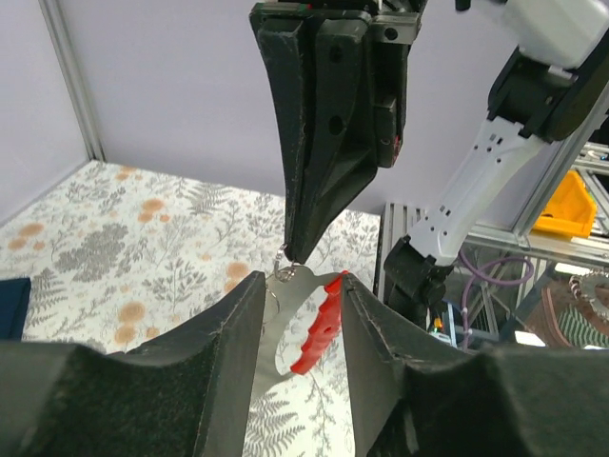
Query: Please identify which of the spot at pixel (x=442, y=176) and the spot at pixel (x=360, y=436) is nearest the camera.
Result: The spot at pixel (x=360, y=436) is in front.
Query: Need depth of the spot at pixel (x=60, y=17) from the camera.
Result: Close to 28.9 inches.
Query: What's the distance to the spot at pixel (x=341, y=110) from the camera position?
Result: Estimated at 6.9 inches.
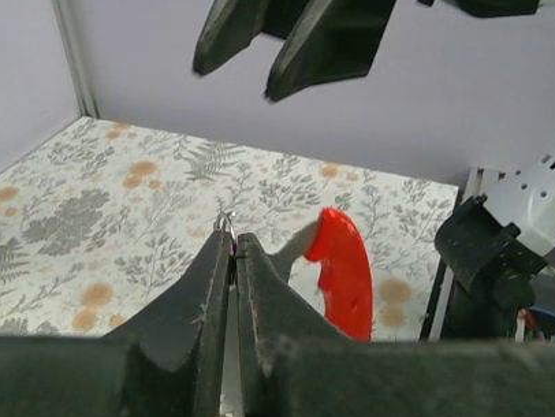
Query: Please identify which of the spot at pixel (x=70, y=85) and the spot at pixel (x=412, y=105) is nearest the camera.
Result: The spot at pixel (x=412, y=105) is in front.
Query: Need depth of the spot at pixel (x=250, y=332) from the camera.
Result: Close to 3.3 inches.
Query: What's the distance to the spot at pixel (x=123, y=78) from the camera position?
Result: Estimated at 38.8 inches.
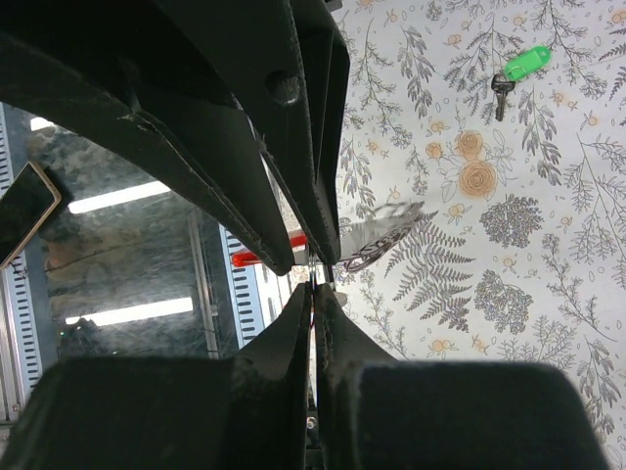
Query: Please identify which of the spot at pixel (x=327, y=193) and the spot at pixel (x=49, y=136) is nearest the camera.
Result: The spot at pixel (x=327, y=193) is in front.
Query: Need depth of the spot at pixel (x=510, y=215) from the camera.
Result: Close to 16.5 inches.
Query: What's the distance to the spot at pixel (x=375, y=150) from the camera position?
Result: Estimated at 17.8 inches.
